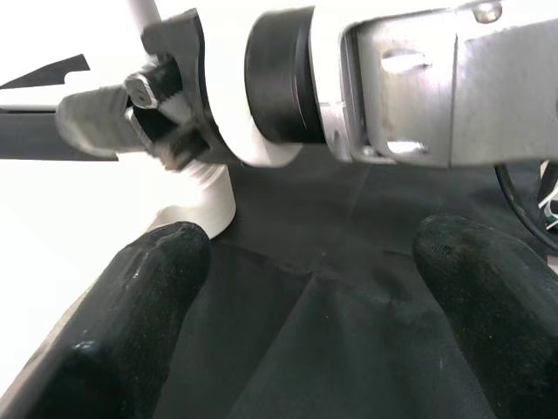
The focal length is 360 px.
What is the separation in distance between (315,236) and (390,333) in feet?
0.242

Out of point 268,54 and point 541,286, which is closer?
point 541,286

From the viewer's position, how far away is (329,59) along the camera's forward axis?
0.293ft

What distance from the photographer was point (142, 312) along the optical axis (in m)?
0.063

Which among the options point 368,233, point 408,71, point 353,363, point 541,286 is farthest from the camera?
point 368,233

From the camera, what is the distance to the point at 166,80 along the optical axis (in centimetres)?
10.6

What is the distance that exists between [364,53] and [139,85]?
0.062 meters

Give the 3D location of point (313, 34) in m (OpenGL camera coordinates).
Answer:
(0.008, 0.044, -0.090)

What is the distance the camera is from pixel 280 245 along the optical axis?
0.213 metres

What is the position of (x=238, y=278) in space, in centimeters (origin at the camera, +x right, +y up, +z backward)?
(-2.4, -3.9, -19.9)

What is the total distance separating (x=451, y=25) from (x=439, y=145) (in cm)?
2.9

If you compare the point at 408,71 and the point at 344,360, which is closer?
the point at 408,71

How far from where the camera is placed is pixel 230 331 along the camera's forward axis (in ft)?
0.566

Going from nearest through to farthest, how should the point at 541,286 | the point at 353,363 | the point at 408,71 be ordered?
the point at 541,286, the point at 408,71, the point at 353,363

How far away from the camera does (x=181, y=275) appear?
0.261 feet

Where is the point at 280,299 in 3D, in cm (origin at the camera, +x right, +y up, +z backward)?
(0.0, -4.7, -18.2)

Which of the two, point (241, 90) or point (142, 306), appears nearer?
point (142, 306)

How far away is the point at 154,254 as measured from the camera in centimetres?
7.3

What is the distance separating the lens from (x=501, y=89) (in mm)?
79

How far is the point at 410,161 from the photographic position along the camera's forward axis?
10.1 cm

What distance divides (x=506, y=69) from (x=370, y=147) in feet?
0.119

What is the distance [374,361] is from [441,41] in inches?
4.93

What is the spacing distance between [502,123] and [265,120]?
0.061 m
